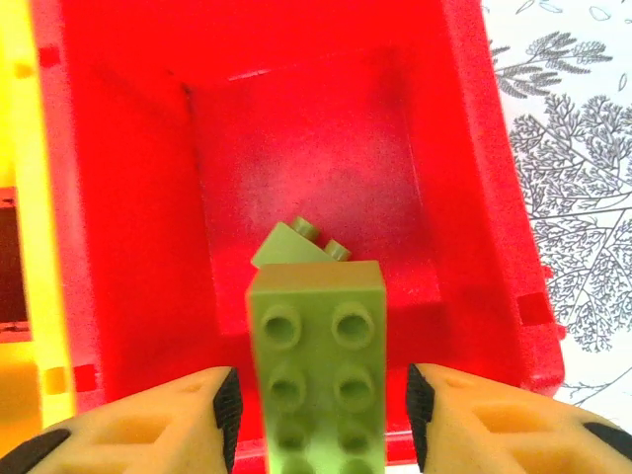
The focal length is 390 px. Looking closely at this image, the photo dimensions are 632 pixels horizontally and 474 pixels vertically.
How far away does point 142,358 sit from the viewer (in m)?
0.12

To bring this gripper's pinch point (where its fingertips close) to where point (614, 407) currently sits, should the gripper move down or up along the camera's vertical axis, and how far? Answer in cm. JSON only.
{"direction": "down", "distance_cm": 3.3}

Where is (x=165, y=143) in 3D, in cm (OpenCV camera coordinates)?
(-6.1, -3.7, 15.2)

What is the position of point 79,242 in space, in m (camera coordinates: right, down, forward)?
(-0.064, 0.002, 0.102)

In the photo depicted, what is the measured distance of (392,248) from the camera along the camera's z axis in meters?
0.17

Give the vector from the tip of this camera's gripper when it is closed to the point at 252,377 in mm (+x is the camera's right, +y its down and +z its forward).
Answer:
(-30, 25, 73)

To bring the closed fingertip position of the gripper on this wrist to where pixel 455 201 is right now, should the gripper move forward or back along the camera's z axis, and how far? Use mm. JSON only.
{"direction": "forward", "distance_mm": 22}

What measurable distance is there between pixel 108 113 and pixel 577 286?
0.614ft

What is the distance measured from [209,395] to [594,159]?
0.572 ft

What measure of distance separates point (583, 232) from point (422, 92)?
93 millimetres

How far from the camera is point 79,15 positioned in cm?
11.3

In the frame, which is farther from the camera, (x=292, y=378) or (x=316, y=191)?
(x=316, y=191)

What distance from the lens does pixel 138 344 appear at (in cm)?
11.5

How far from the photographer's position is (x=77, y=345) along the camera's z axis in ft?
0.33

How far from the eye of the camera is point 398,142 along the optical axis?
16.8 cm

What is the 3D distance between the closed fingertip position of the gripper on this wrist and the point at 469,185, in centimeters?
6.2

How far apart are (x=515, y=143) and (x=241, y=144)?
121 mm

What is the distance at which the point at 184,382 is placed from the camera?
8.1 centimetres

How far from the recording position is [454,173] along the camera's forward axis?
0.364ft

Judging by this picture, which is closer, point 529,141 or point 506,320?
point 506,320

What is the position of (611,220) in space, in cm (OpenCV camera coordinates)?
(12.2, -0.7, 15.8)

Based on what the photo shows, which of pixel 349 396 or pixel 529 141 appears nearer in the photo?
pixel 349 396

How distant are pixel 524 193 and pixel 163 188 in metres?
0.15

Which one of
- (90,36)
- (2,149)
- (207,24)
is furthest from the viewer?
(2,149)

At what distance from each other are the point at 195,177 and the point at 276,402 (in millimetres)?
117

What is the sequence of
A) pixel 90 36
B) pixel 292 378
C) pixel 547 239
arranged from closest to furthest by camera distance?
1. pixel 292 378
2. pixel 90 36
3. pixel 547 239

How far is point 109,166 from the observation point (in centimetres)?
11.6
